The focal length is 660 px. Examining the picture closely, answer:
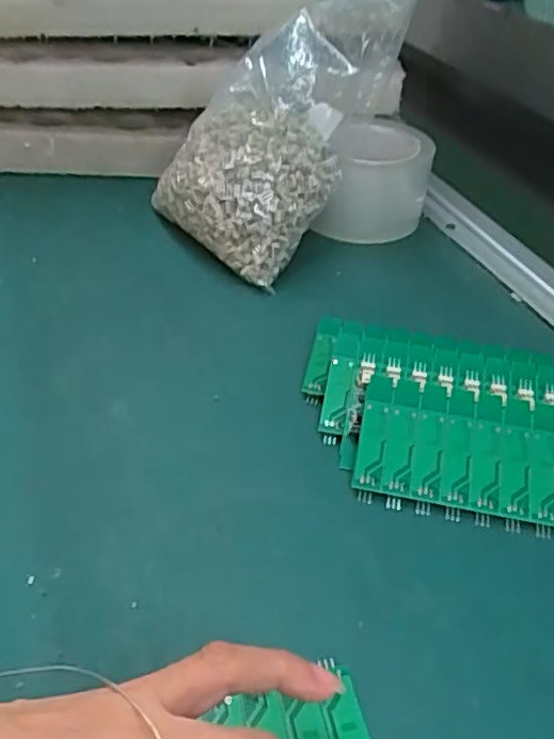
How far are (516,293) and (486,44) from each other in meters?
0.637

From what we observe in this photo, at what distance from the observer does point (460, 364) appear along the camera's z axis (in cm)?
36.6

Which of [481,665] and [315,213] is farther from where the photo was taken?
[315,213]

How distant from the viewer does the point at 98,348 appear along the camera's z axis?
40.1cm

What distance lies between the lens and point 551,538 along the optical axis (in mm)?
312

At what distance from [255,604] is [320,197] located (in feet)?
0.973

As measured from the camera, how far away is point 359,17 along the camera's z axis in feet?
1.358

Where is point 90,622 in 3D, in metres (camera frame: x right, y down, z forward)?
(-0.075, 0.101, 0.265)

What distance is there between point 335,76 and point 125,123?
0.231 meters

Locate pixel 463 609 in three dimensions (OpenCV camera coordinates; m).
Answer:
(0.078, 0.100, 0.280)

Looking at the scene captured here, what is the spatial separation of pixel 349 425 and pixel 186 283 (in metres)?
0.175

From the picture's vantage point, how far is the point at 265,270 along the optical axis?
451 millimetres

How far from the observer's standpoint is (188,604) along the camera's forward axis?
27.5cm

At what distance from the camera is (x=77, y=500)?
312 mm

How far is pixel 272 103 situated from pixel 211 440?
0.806 ft

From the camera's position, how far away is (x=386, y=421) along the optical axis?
33.6 cm

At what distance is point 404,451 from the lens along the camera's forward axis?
12.90 inches

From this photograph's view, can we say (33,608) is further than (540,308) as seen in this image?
No

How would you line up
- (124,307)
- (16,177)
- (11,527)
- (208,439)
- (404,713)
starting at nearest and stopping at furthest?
(404,713)
(11,527)
(208,439)
(124,307)
(16,177)

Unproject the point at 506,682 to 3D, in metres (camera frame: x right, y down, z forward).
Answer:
(0.088, 0.121, 0.258)

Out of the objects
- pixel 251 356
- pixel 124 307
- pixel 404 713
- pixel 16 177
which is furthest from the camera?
pixel 16 177

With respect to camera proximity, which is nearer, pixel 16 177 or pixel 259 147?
pixel 259 147

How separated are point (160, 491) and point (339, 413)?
0.101 metres
